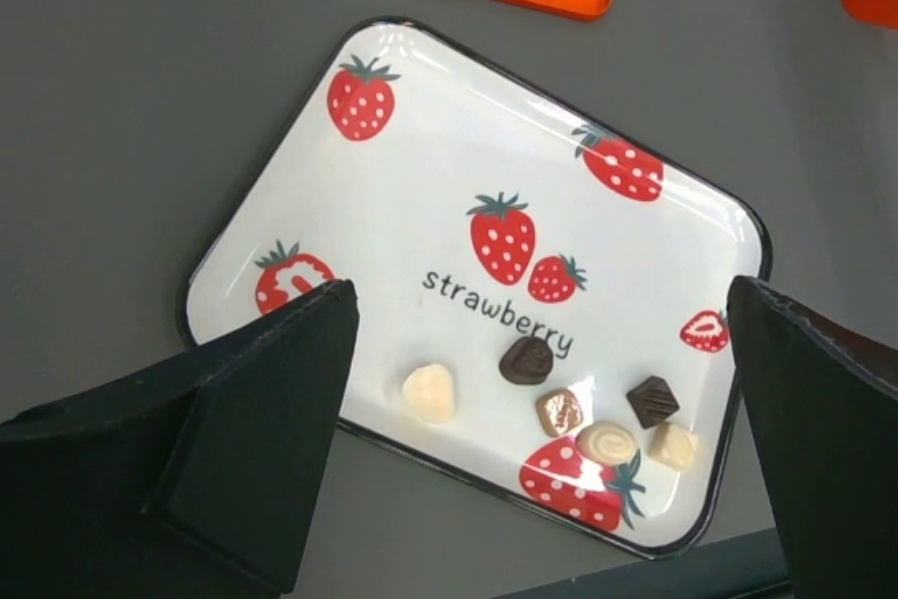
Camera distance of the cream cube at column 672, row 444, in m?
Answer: 0.420
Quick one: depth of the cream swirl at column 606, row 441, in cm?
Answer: 40.6
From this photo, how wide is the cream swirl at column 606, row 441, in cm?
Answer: 3.6
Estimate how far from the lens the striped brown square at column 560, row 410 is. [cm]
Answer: 40.8
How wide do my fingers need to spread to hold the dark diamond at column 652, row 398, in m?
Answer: 0.029
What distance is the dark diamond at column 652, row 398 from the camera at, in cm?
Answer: 42.4
